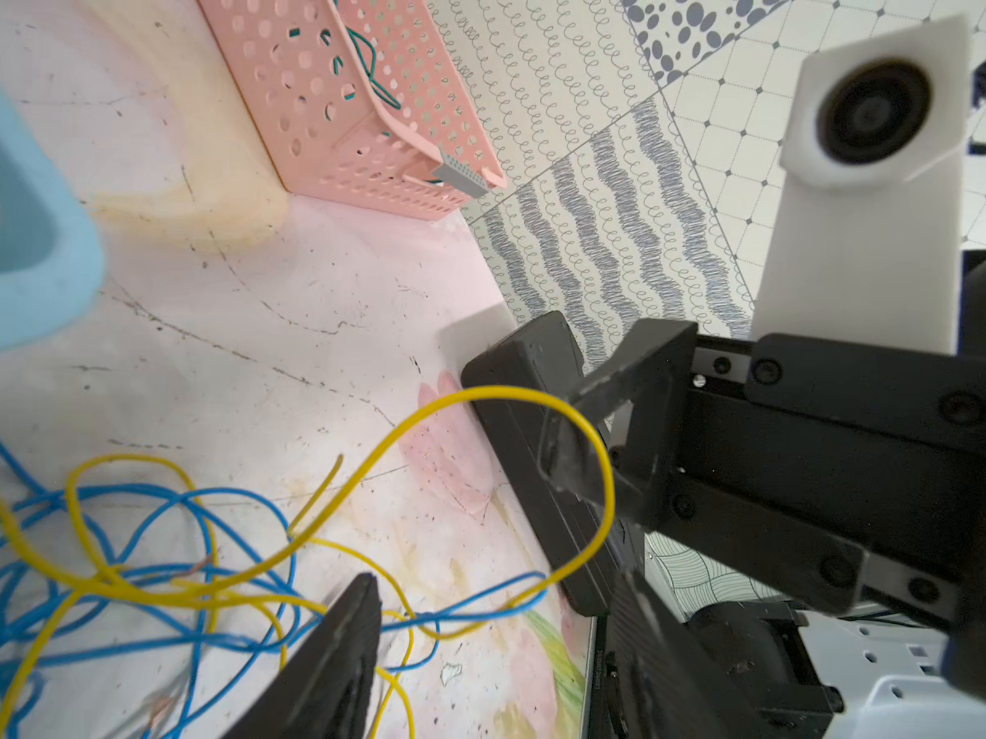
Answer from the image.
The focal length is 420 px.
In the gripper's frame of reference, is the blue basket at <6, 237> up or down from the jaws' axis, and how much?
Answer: Up by 7.2 cm.
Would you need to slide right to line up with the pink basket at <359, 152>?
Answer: No.
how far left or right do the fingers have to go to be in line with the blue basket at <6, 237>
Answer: Left by 9.1 cm.
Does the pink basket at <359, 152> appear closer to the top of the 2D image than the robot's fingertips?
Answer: Yes.
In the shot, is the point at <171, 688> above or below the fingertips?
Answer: Below.
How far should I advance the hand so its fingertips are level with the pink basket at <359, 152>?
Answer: 20.4 cm.
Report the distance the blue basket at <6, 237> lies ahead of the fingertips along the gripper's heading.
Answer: 1.6 cm.
